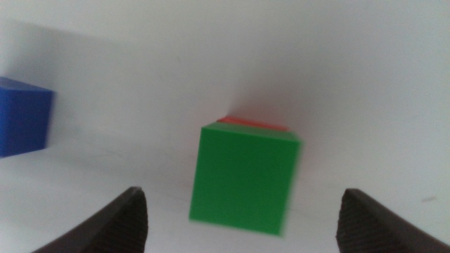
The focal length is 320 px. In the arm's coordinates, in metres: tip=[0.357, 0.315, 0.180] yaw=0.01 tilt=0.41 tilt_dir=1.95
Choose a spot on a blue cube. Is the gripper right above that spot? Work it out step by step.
Blue cube: pixel (25, 99)
Going straight down, the gripper lands at: (253, 187)
Error right in the picture ≈ -0.184 m
Error up in the picture ≈ 0.055 m
Picture right, in the arm's axes = (cos(yaw), sin(yaw)) = (cos(0.01), sin(0.01)) = (1.000, 0.010)
Picture up, in the arm's axes = (-sin(yaw), cos(yaw)) = (-0.010, 1.000)
Move = error right * picture right + error up * picture up = -0.184 * (1.000, 0.010) + 0.055 * (-0.010, 1.000) = (-0.185, 0.053) m
Goal = tip + move = (0.357, 0.315) + (-0.185, 0.053) = (0.172, 0.368) m
Length of the move = sqrt((-0.185)^2 + 0.053^2) = 0.192 m
Lined up (within 0.02 m)? 0.192 >= 0.02, so no
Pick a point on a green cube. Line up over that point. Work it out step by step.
Green cube: pixel (247, 154)
Going straight down, the gripper lands at: (253, 187)
Error right in the picture ≈ -0.003 m
Error up in the picture ≈ 0.018 m
Picture right, in the arm's axes = (cos(yaw), sin(yaw)) = (cos(0.01), sin(0.01)) = (1.000, 0.010)
Picture up, in the arm's axes = (-sin(yaw), cos(yaw)) = (-0.010, 1.000)
Move = error right * picture right + error up * picture up = -0.003 * (1.000, 0.010) + 0.018 * (-0.010, 1.000) = (-0.003, 0.018) m
Goal = tip + move = (0.357, 0.315) + (-0.003, 0.018) = (0.354, 0.333) m
Length of the move = sqrt((-0.003)^2 + 0.018^2) = 0.018 m
Lined up to begin with (within 0.02 m)? 0.018 < 0.02, so yes
